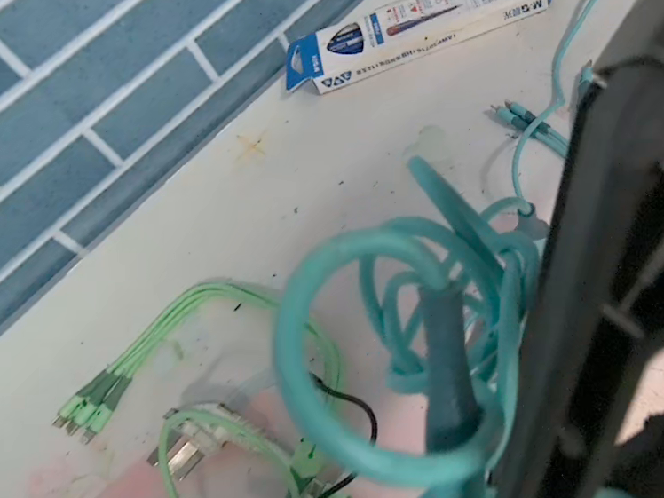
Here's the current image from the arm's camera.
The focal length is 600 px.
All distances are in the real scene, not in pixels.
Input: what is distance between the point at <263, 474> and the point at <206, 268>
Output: 14.2 cm
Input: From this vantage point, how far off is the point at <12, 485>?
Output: 40.5 cm
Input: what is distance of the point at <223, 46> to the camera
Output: 50.3 cm
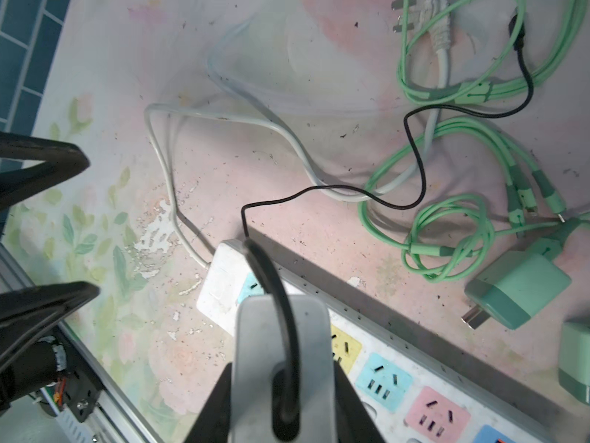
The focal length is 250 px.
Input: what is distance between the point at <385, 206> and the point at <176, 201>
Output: 24.5 cm
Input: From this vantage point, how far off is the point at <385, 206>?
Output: 23.5 cm
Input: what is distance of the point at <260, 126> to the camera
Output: 27.6 cm
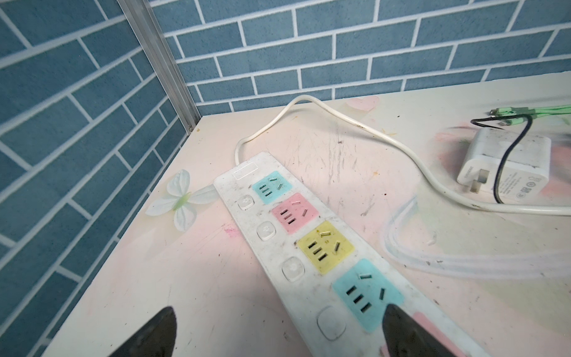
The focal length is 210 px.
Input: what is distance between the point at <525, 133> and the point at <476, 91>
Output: 19.0 cm
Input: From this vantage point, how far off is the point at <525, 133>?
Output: 19.2 cm
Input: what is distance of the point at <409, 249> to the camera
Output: 18.8 cm
